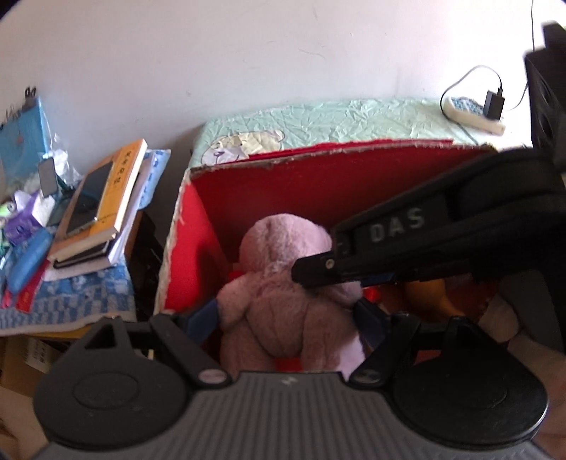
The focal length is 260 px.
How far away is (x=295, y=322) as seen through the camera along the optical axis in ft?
0.402

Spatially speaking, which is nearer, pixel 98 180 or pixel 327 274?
pixel 327 274

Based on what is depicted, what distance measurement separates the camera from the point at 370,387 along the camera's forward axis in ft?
0.186

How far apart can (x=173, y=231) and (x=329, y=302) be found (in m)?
0.100

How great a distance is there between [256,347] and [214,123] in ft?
1.757

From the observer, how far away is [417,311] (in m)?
0.223

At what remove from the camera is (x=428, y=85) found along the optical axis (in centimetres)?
54.4

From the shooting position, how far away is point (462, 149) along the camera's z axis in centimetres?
20.2

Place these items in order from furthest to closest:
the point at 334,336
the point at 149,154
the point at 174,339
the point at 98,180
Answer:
the point at 149,154 > the point at 98,180 > the point at 334,336 > the point at 174,339

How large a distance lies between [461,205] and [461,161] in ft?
0.649

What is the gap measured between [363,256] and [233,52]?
550 millimetres

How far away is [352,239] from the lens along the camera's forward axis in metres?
0.098

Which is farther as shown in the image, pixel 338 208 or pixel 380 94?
pixel 380 94

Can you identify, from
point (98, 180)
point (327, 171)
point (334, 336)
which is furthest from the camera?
point (98, 180)

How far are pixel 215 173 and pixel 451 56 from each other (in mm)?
691

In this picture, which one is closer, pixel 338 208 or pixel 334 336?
pixel 334 336

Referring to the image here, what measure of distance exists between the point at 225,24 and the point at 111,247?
468mm

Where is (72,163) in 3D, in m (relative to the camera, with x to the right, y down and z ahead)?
(-0.619, -0.202, 0.529)

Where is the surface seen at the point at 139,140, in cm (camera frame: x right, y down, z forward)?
(-31.5, -19.6, 45.5)

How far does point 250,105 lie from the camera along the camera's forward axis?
55.0 centimetres

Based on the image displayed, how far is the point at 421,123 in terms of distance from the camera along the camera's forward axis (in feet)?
1.589

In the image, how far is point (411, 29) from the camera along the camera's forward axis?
0.425 m

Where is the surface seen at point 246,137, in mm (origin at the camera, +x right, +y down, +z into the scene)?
(-86, -185, 472)
